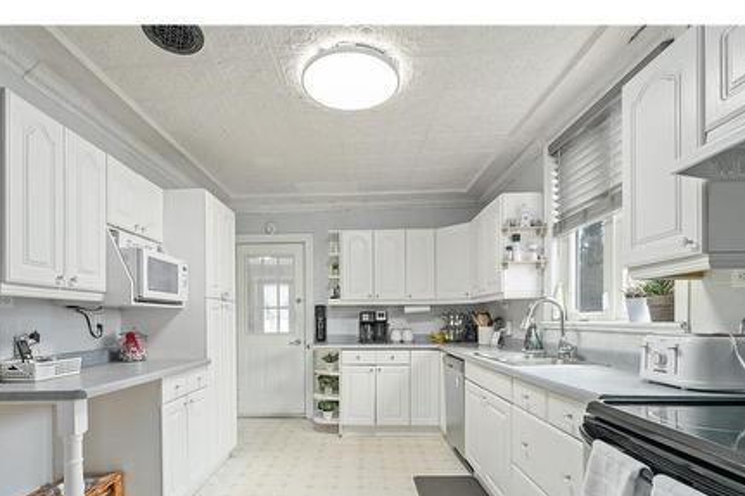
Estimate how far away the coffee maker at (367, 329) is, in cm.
469.9
